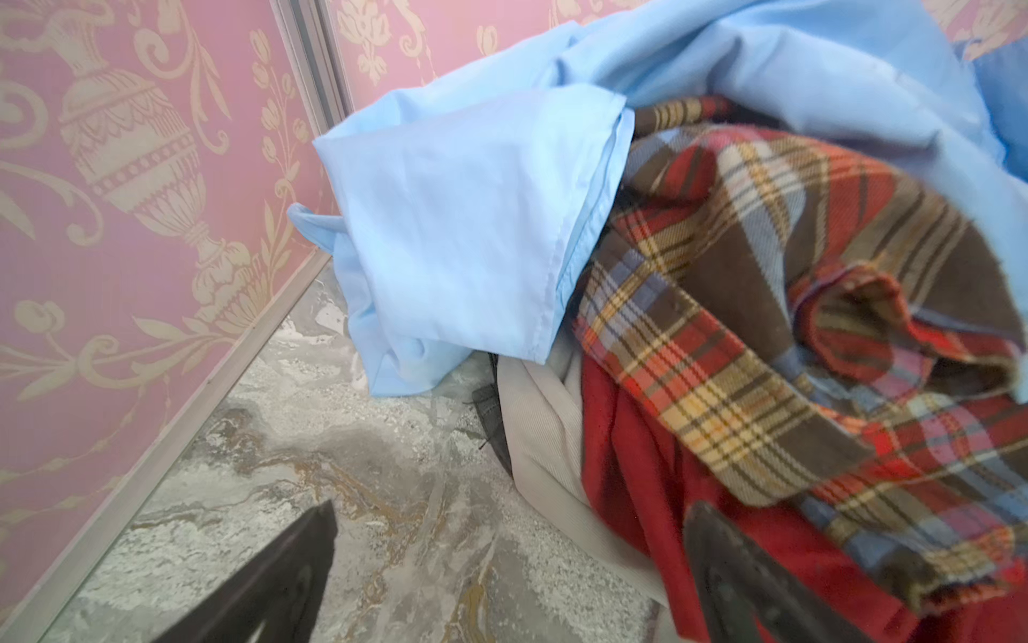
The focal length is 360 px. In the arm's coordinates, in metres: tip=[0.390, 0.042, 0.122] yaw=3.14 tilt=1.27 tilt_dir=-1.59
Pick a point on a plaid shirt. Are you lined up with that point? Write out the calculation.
Plaid shirt: pixel (798, 313)
Where the gripper would land if lowered straight down: (500, 609)
Error right in the picture ≈ 0.090 m
Error up in the picture ≈ 0.047 m
Picture right, in the arm's axes = (cos(yaw), sin(yaw)) = (cos(3.14), sin(3.14)) = (-1.000, 0.002)
Picture up, in the arm's axes = (-sin(yaw), cos(yaw)) = (-0.002, -1.000)
Move = error right * picture right + error up * picture up = 0.090 * (-1.000, 0.002) + 0.047 * (-0.002, -1.000) = (-0.090, -0.047) m
Goal = tip + move = (0.390, 0.042) + (-0.090, -0.047) = (0.300, -0.005) m
Length of the move = sqrt((-0.090)^2 + (-0.047)^2) = 0.102 m
Lined up (within 0.02 m)? 0.102 >= 0.02, so no
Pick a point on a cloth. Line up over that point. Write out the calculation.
Cloth: pixel (476, 168)
Where the gripper would land if lowered straight down: (500, 609)
Error right in the picture ≈ -0.013 m
Error up in the picture ≈ 0.121 m
Picture right, in the arm's axes = (cos(yaw), sin(yaw)) = (cos(3.14), sin(3.14)) = (-1.000, 0.002)
Picture up, in the arm's axes = (-sin(yaw), cos(yaw)) = (-0.002, -1.000)
Move = error right * picture right + error up * picture up = -0.013 * (-1.000, 0.002) + 0.121 * (-0.002, -1.000) = (0.013, -0.121) m
Goal = tip + move = (0.390, 0.042) + (0.013, -0.121) = (0.403, -0.079) m
Length of the move = sqrt(0.013^2 + (-0.121)^2) = 0.122 m
Lined up to begin with (within 0.02 m)? 0.122 >= 0.02, so no
